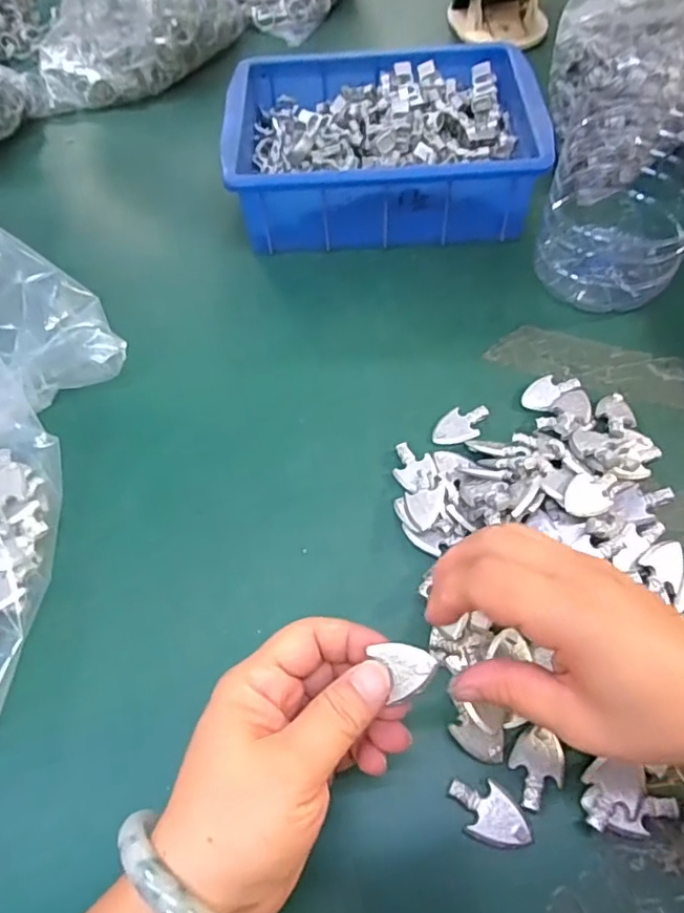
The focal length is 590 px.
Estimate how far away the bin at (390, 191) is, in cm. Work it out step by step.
Edge pixels: (220, 161), (556, 144)
Actual span ~ 28.5 cm
Span in pixels = sqrt((556 - 220)**2 + (161 - 144)**2) = 336 px
Distance = focal length * actual span / span in pixels = 590 * 28.5 / 336 = 50.0 cm
